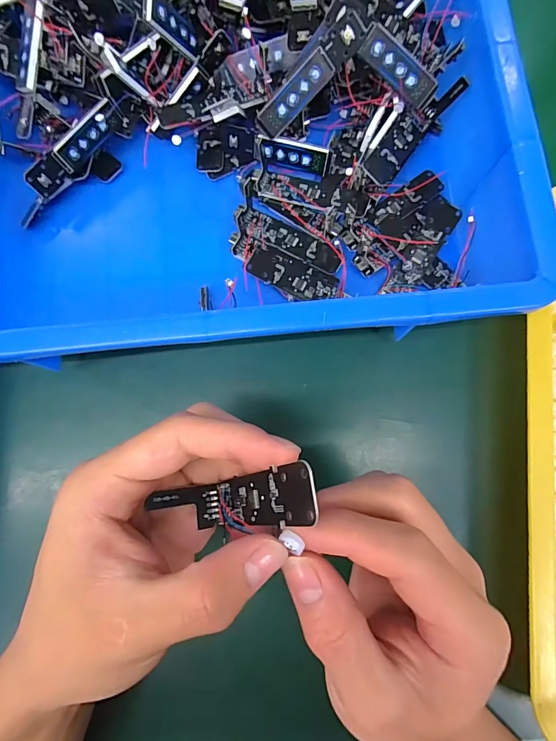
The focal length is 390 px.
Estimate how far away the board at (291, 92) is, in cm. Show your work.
Opposite edges: (327, 58), (262, 131)
Real size ≈ 6.1 cm
Size in pixels = √((327 - 262)² + (131 - 58)²) = 98 px
Depth = focal length × real size / size in pixels = 390 × 6.1 / 98 = 24.3 cm
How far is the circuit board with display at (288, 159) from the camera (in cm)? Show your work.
Opposite edges: (258, 150), (327, 163)
Real size ≈ 4.8 cm
Size in pixels = √((327 - 258)² + (163 - 150)²) = 70 px
Depth = focal length × real size / size in pixels = 390 × 4.8 / 70 = 26.7 cm
